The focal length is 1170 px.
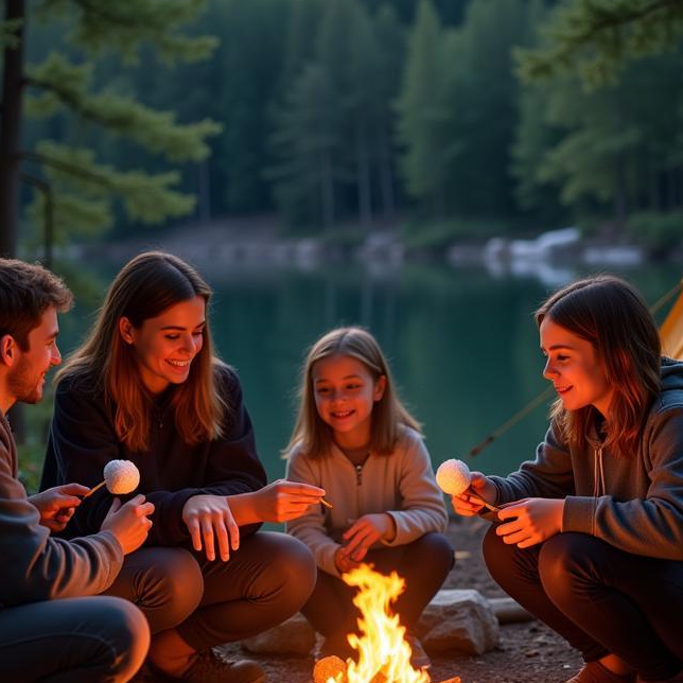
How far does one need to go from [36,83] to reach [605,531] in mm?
8420

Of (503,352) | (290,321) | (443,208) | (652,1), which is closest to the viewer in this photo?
(652,1)

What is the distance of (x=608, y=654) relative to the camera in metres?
3.81

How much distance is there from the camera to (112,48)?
10664mm

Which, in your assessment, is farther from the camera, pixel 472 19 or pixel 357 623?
pixel 472 19

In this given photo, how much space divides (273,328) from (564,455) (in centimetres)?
1826

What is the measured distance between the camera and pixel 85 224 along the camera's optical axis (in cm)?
1130

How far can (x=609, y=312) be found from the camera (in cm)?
353

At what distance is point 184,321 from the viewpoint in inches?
151

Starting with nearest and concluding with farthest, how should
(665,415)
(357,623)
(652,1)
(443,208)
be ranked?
1. (665,415)
2. (357,623)
3. (652,1)
4. (443,208)

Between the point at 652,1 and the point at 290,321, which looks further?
the point at 290,321

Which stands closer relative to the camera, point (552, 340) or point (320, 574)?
point (552, 340)

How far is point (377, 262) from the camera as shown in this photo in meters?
42.6

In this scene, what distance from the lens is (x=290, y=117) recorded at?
49.7m

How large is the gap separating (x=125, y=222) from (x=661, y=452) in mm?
48615

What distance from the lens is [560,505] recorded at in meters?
3.45

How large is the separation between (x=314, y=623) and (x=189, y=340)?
1188mm

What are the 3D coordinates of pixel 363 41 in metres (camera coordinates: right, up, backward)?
(0.90, 12.45, -49.28)

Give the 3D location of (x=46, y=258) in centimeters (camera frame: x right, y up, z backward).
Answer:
(-264, 74, -1048)

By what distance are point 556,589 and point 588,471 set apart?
1.66 feet

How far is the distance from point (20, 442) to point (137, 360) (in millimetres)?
6457

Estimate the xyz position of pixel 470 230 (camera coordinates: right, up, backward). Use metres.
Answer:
(4.68, 4.02, -42.85)

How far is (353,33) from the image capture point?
49671 millimetres
